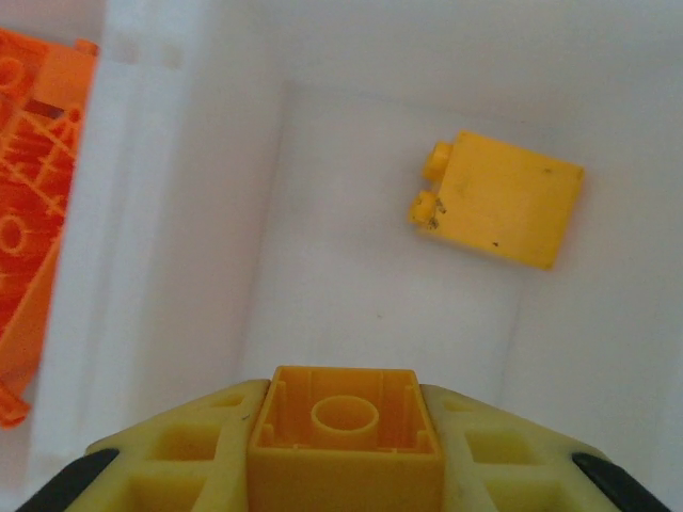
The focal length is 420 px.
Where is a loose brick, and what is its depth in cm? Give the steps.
Location: (502, 203)
Endpoints: (422, 175), (570, 221)
Apparent span = √((570 - 422)² + (221 - 175)²) = 155 px
Physical span ≈ 5.0 cm
Distance from the camera = focal length × physical span / apparent span = 420 × 5.0 / 155 = 13.5 cm
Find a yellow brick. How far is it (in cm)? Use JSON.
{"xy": [345, 416], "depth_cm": 8.3}
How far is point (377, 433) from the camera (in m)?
0.078
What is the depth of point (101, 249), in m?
0.085
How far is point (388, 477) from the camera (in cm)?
6.0
